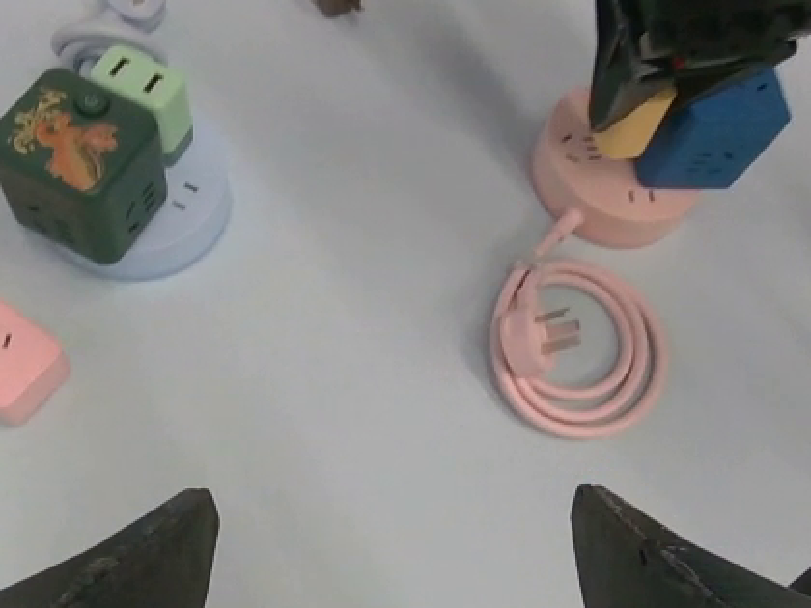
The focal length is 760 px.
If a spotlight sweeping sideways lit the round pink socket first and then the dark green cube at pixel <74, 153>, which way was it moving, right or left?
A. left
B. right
A
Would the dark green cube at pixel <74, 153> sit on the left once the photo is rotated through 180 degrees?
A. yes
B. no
B
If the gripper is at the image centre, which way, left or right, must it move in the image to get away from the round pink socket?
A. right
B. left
B
